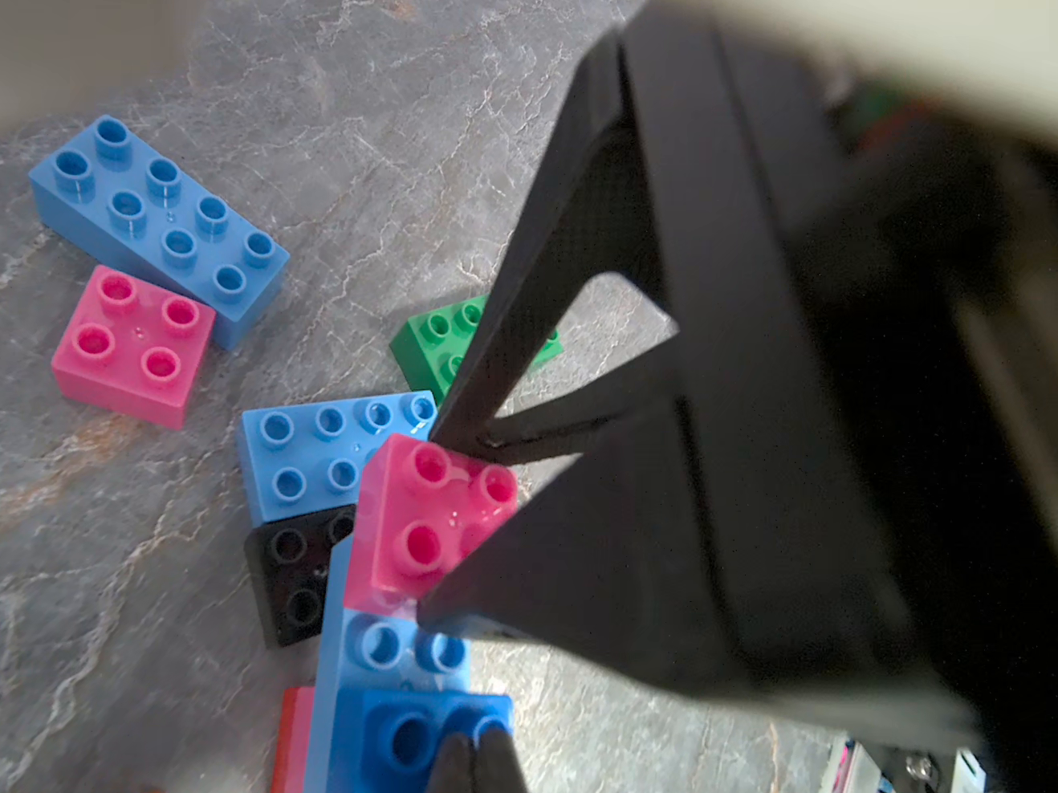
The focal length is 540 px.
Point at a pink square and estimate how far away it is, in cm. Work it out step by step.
Location: (136, 335)
Endpoints: (112, 409), (151, 284)
Size in pixels = sqrt((151 - 112)^2 + (409 - 284)^2) = 131 px
Actual size: about 3.5 cm
Depth = focal length * actual size / size in pixels = 540 * 3.5 / 131 = 14.4 cm
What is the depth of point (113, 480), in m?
0.155
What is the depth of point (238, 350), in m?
0.182
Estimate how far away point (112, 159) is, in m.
0.159
